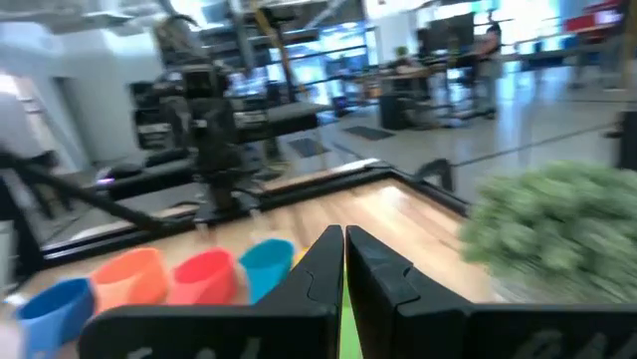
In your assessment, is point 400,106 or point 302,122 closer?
point 302,122

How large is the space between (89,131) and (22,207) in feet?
15.114

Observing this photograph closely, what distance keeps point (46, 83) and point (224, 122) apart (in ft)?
16.186

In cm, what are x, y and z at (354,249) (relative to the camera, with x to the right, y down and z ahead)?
(1.0, 1.8, 8.6)

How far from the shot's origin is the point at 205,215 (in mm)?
634

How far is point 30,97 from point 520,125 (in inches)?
220.71

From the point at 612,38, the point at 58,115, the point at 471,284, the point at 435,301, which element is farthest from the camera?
the point at 58,115

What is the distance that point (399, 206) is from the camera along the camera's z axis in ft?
1.859

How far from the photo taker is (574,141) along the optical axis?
2.927 metres

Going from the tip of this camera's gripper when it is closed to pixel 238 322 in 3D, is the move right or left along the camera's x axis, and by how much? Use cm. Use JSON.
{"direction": "left", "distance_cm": 1.9}

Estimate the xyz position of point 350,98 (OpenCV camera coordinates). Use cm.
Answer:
(48.1, -124.8, 489.2)

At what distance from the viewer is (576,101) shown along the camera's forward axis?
4.092 meters

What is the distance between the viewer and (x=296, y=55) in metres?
4.658

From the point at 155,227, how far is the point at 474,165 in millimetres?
2818

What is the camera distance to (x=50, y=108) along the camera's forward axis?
4.076m

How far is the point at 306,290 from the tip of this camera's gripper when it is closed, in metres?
0.048

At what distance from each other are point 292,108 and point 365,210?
65.3 centimetres

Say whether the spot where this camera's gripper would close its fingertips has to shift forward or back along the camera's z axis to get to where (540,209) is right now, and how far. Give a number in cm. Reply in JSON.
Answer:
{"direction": "forward", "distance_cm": 13.3}

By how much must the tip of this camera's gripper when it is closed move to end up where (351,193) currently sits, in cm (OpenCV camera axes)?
(5.6, 0.8, 55.3)

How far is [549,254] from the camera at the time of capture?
0.228m

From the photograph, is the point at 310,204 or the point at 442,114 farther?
the point at 442,114

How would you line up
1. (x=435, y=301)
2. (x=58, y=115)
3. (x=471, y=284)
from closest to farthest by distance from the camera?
1. (x=435, y=301)
2. (x=471, y=284)
3. (x=58, y=115)

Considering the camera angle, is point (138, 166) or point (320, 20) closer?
point (138, 166)

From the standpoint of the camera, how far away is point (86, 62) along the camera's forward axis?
409.6 centimetres

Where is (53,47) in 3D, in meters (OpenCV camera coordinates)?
(-3.293, -1.652, 3.970)

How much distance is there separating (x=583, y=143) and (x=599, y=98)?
167.7 cm

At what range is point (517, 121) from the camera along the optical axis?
3.952 meters
